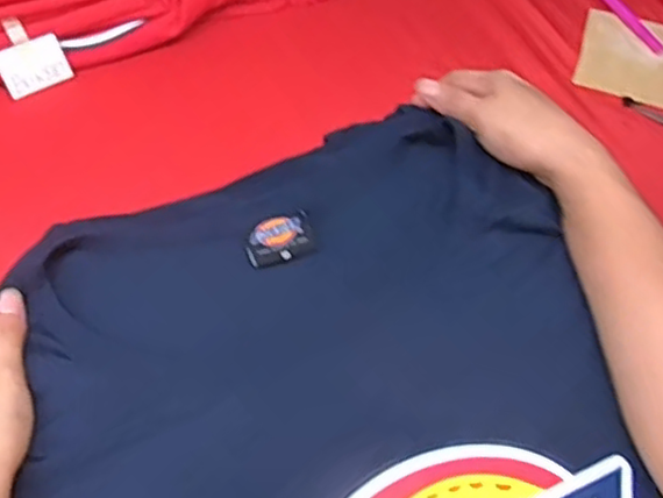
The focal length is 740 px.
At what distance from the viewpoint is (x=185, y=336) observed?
411 millimetres

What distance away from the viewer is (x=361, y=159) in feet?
1.552

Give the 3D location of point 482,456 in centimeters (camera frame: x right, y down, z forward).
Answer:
(8.3, 11.3, 41.0)

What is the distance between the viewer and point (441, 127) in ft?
1.587

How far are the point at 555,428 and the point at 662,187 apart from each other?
286mm

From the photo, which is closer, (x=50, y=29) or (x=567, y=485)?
(x=567, y=485)

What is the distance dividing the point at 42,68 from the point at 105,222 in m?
0.242

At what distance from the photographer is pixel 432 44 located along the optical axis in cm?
68.1

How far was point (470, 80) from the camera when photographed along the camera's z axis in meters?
0.510

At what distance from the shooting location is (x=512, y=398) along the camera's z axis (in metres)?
0.420

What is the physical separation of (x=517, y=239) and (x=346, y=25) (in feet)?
1.061

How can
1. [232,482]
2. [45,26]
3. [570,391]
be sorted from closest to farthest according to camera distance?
[232,482]
[570,391]
[45,26]

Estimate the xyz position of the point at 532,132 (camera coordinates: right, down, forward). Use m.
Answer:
(0.127, -0.074, 0.465)

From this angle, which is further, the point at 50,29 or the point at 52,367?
the point at 50,29

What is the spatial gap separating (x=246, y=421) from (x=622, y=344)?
21.4 cm

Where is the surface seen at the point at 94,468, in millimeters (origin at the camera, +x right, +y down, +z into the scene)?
(-122, 113, 388)

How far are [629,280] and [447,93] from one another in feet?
0.576

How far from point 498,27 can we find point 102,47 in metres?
0.360

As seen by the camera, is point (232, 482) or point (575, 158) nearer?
point (232, 482)

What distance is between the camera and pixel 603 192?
0.443m

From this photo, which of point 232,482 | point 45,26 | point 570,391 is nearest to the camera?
point 232,482

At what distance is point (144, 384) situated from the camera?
0.402 metres

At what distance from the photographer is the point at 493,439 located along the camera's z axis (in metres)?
0.414
